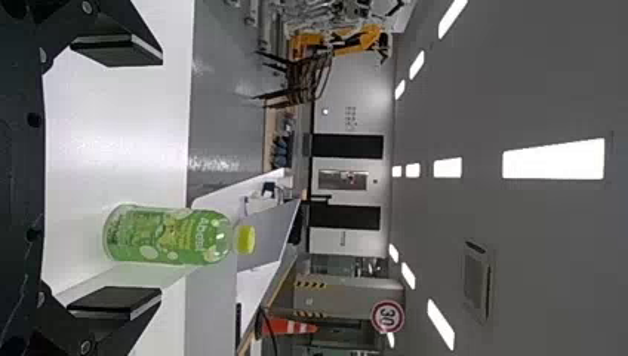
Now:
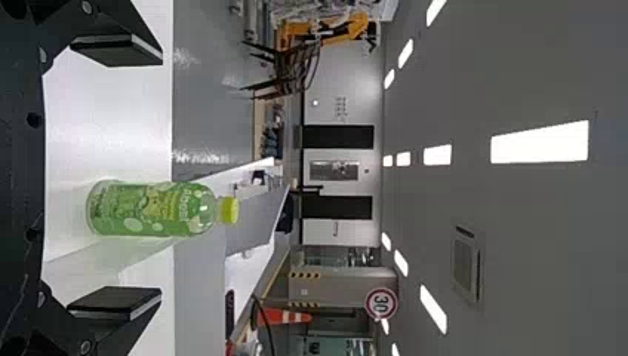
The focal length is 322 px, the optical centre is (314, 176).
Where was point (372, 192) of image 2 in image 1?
[380, 202]
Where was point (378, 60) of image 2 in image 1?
[389, 70]
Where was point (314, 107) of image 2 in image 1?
[324, 116]
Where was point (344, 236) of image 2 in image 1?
[351, 246]
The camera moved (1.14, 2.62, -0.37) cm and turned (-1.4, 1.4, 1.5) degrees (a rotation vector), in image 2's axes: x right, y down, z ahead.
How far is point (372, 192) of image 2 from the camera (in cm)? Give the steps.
In image 1: (380, 202)
Lens distortion: small
With the camera's turn undone = (380, 202) rotated by (1.4, -1.4, -1.5) degrees = (372, 192)
Disparity in x = 372 - 372 = 0 px, too small to triangulate
Estimated depth ≈ 810.9 cm
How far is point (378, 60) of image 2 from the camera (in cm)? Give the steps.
In image 1: (389, 70)
Lens distortion: small
With the camera's turn undone = (389, 70) rotated by (1.4, -1.4, -1.5) degrees = (378, 60)
Disparity in x = 378 - 378 = 0 px, too small to triangulate
Estimated depth ≈ 799.5 cm
